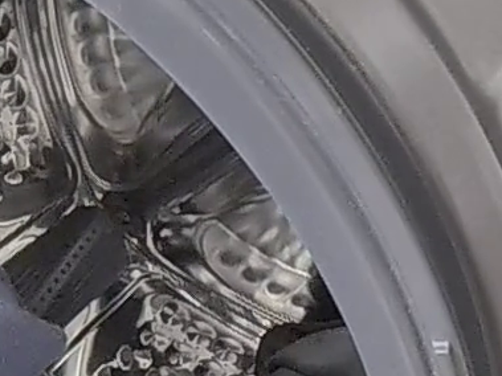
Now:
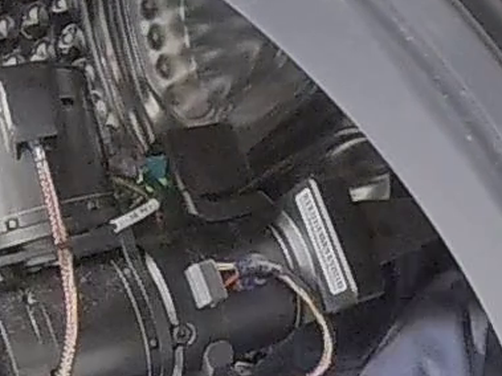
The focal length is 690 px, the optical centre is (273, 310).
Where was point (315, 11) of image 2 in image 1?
[165, 17]
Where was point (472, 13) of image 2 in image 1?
[282, 16]
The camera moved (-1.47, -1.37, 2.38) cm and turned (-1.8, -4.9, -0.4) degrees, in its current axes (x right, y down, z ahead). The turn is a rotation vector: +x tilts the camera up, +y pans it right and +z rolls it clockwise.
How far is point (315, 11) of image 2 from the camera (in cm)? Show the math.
In image 1: (165, 17)
Lens distortion: too large to triangulate
Estimated depth ≈ 9.0 cm
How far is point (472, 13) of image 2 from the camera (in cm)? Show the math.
In image 1: (282, 16)
Lens distortion: too large to triangulate
Estimated depth ≈ 8.3 cm
